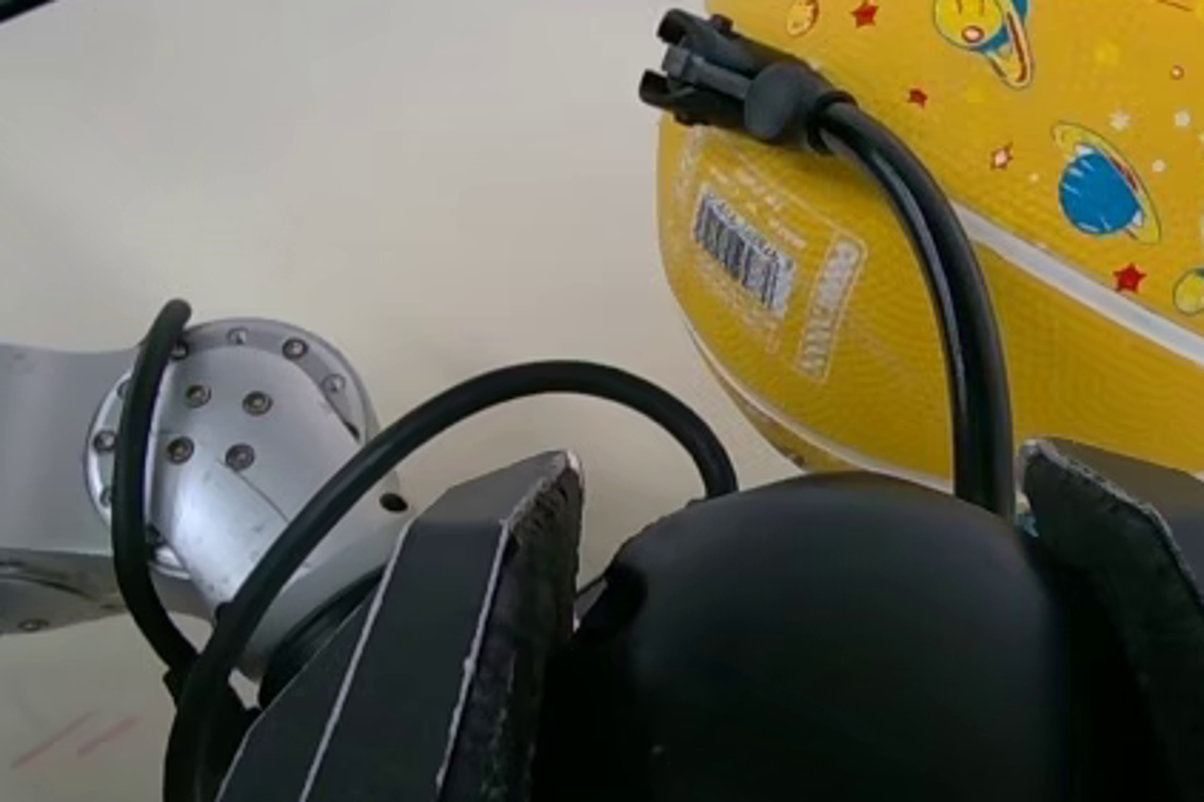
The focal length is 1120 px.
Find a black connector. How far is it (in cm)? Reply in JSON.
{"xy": [723, 78], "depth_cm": 19.2}
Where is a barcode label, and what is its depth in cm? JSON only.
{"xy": [728, 238], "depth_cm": 23.4}
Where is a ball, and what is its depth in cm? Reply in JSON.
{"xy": [1139, 29], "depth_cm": 19.4}
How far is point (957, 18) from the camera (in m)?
0.201
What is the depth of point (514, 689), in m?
0.074
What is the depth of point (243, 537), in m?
0.225
